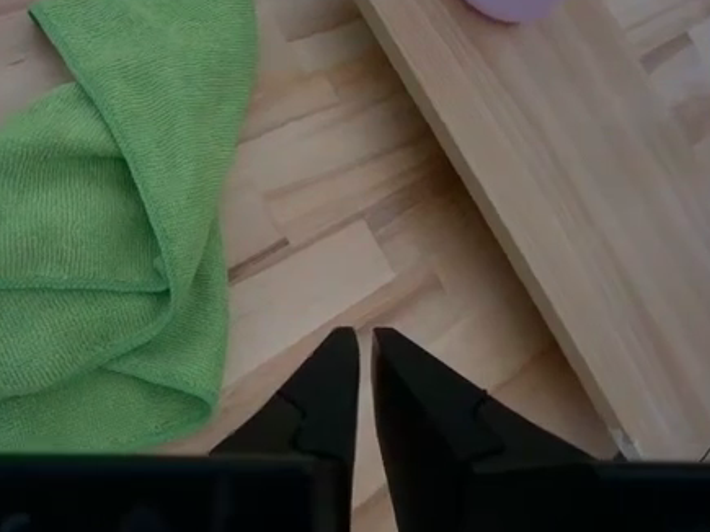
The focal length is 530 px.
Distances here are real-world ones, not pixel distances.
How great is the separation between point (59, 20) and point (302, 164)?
0.149 m

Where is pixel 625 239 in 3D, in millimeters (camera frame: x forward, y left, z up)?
(364, -179, 18)

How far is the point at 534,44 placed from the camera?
1.200 ft

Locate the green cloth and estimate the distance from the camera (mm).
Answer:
[36,276], 220 mm

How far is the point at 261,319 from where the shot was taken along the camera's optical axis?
0.290 m

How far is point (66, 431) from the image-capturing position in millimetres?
234

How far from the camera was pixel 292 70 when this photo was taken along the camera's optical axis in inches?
13.14

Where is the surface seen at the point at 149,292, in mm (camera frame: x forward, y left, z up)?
(247, 99, -13)

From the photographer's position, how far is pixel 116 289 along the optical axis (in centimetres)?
23.8

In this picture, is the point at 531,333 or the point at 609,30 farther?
the point at 609,30

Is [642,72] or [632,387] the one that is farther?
[642,72]

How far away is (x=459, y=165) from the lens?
1.058ft

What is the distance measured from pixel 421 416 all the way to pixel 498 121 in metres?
0.298

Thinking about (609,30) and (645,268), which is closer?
(645,268)

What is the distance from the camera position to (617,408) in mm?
329

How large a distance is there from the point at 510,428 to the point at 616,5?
0.557 meters

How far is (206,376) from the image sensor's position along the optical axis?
9.81 inches

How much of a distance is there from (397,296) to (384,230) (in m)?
0.042
